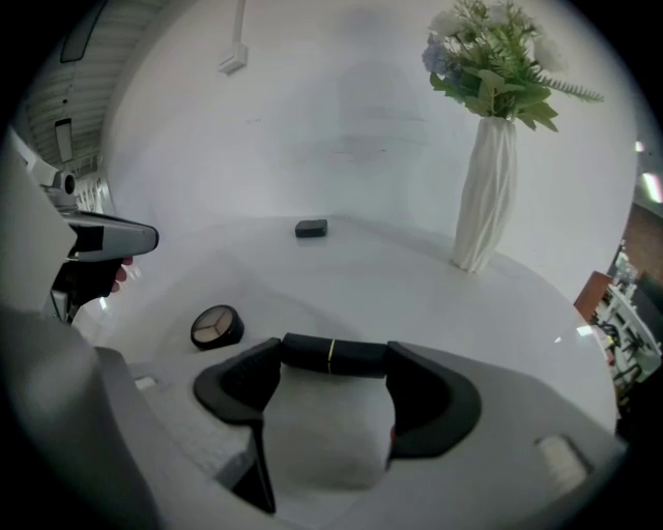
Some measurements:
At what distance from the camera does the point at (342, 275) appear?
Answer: 20.4 cm
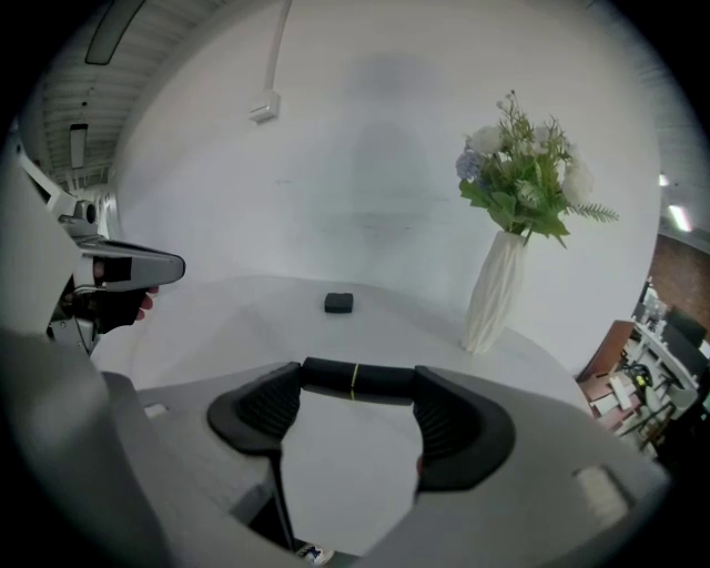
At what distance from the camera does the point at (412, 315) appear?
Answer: 37.3 cm
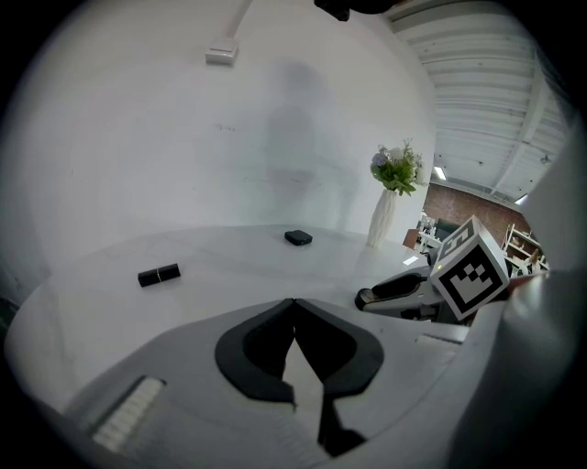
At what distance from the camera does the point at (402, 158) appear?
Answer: 31.4 cm
